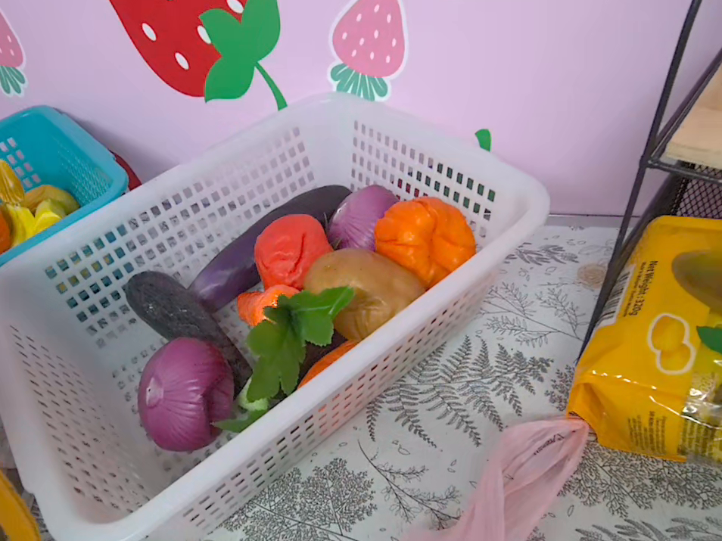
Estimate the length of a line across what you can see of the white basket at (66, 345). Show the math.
True size ≈ 34.6 cm
Opposite edges: (13, 451), (507, 166)
Apparent size = √((507 − 13)² + (451 − 166)²) = 570 px
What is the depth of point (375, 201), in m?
0.407
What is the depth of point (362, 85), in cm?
46.9
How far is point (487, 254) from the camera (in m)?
0.309
